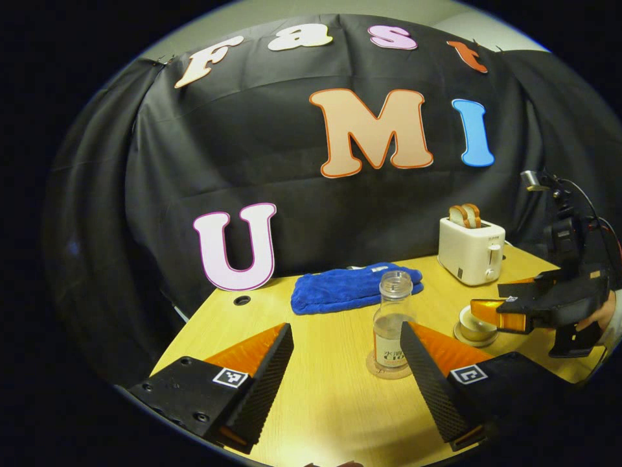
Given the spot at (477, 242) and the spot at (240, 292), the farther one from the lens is the spot at (240, 292).
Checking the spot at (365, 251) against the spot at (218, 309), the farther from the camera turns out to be the spot at (365, 251).
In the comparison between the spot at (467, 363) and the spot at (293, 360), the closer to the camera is the spot at (467, 363).
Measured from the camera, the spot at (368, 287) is 18.4 inches away.
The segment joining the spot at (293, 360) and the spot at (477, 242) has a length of 18.3 inches.
